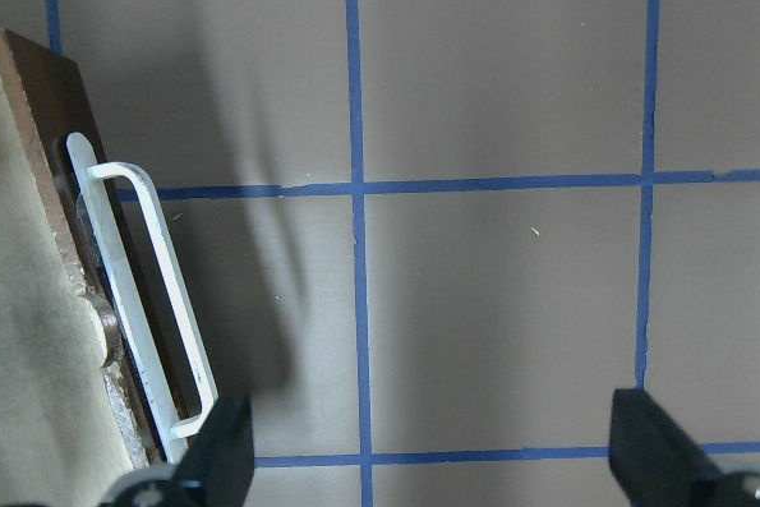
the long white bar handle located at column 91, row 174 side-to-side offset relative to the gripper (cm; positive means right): -18.3
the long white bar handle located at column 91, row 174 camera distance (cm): 33.8
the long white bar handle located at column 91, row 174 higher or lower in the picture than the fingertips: higher
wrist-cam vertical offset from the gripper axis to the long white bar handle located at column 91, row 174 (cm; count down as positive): -5.0
